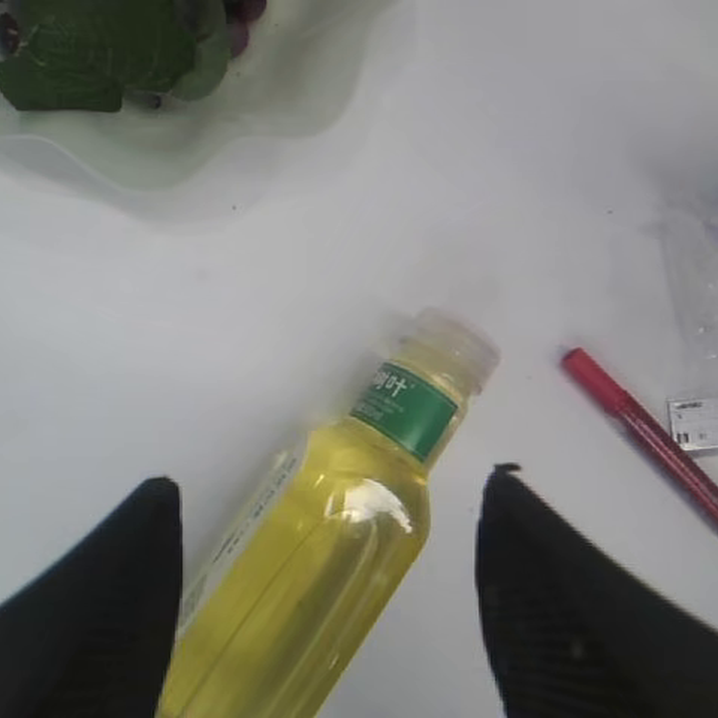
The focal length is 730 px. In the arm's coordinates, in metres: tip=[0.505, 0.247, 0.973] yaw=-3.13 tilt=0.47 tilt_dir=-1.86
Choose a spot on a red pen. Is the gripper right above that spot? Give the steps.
Red pen: at (648, 434)
Going straight down, the gripper lands at: (251, 441)
Offset right in the picture: about 0.185 m
Offset up in the picture: about 0.005 m
Picture right, in the arm's axes = (cos(yaw), sin(yaw)) = (cos(-3.13), sin(-3.13)) = (-1.000, -0.012)
Picture up, in the arm's axes = (-sin(yaw), cos(yaw)) = (0.012, -1.000)
Move = offset right * picture right + offset up * picture up = 0.185 * (-1.000, -0.012) + 0.005 * (0.012, -1.000) = (-0.185, -0.007) m
Goal = tip + move = (0.505, 0.247) + (-0.185, -0.007) = (0.320, 0.240) m
Distance to move = sqrt((-0.185)^2 + (-0.007)^2) = 0.185 m
Lined up (within 0.02 m)? 0.185 >= 0.02, so no
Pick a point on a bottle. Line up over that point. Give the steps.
Bottle: at (302, 575)
Going straight down, the gripper lands at: (251, 441)
Offset right in the picture: about 0.016 m
Offset up in the picture: about -0.045 m
Picture right, in the arm's axes = (cos(yaw), sin(yaw)) = (cos(-3.13), sin(-3.13)) = (-1.000, -0.012)
Picture up, in the arm's axes = (-sin(yaw), cos(yaw)) = (0.012, -1.000)
Move = offset right * picture right + offset up * picture up = 0.016 * (-1.000, -0.012) + (-0.045) * (0.012, -1.000) = (-0.017, 0.045) m
Goal = tip + move = (0.505, 0.247) + (-0.017, 0.045) = (0.488, 0.292) m
Distance to move = sqrt((-0.017)^2 + 0.045^2) = 0.048 m
Lined up already (within 0.02 m)? 0.048 >= 0.02, so no
